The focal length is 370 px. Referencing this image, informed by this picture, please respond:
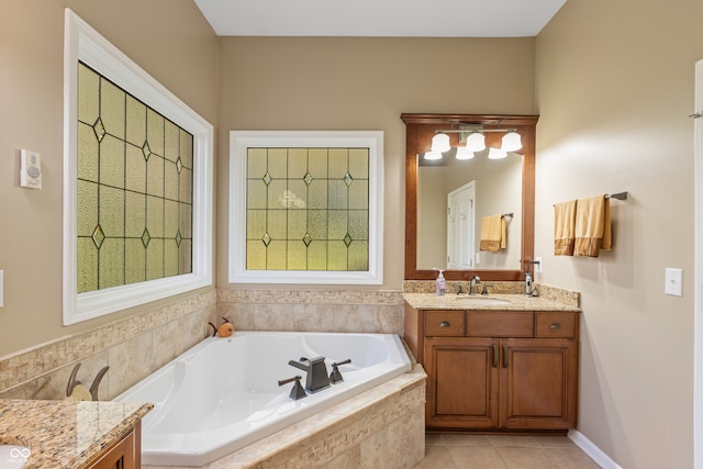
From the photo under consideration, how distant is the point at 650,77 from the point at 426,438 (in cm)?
236

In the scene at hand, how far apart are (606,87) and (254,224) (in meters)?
2.54

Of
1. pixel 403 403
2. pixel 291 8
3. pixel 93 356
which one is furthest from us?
pixel 291 8

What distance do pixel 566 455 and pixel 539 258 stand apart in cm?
129

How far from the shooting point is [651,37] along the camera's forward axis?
1.76m

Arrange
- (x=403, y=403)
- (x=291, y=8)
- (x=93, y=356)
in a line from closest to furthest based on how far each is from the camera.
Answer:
(x=93, y=356) → (x=403, y=403) → (x=291, y=8)

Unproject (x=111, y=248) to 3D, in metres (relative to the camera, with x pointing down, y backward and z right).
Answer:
(0.07, -1.81, -1.18)

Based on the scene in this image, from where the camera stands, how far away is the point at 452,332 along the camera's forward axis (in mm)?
2342

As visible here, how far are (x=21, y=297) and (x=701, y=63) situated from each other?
2.72 m

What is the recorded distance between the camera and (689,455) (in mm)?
1539

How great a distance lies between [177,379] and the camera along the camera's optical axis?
207 cm

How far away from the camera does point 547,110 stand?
273 cm

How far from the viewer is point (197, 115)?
254 centimetres

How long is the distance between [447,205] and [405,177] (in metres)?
0.40

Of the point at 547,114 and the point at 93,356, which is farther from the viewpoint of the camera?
the point at 547,114

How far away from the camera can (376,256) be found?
290cm

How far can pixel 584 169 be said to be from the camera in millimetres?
2246

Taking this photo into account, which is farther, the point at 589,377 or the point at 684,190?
the point at 589,377

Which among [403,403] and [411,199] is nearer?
[403,403]

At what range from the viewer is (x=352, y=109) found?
291cm

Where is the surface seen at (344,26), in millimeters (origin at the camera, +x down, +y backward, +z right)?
(-1578, -2785, -54)

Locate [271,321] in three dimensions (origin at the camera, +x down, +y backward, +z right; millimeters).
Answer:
(685, -2893, -629)

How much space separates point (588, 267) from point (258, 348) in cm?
228
